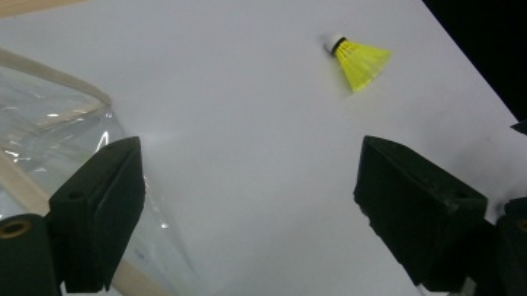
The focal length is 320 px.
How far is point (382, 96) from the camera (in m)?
0.44
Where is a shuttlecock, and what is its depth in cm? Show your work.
Pixel: (363, 58)
Endpoints: (347, 79), (359, 43)
Size in pixels = sqrt((359 - 347)**2 + (79 - 43)**2) = 38 px
Actual size ~ 4.7 cm
Depth = focal length * actual size / size in pixels = 320 * 4.7 / 38 = 39.6 cm
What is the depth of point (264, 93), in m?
0.39
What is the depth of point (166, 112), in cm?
34.9
